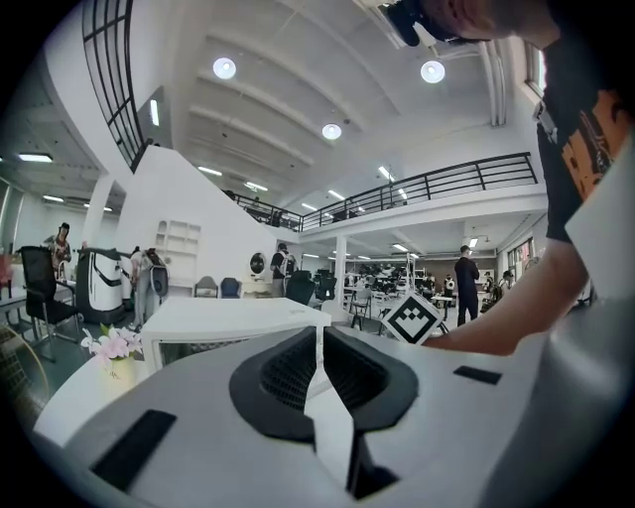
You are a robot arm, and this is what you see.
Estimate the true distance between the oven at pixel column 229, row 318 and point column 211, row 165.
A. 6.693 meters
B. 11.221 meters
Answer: A. 6.693 meters
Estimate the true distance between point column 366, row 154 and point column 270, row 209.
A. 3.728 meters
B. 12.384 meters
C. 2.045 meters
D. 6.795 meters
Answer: A. 3.728 meters
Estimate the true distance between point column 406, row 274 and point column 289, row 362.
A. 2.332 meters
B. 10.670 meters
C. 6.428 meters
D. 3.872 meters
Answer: D. 3.872 meters
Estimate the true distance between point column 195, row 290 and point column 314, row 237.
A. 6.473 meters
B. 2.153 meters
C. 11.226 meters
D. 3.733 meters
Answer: D. 3.733 meters
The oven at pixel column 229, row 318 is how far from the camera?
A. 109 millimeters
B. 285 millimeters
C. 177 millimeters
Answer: B. 285 millimeters
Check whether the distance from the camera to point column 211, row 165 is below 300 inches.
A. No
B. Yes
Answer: B. Yes
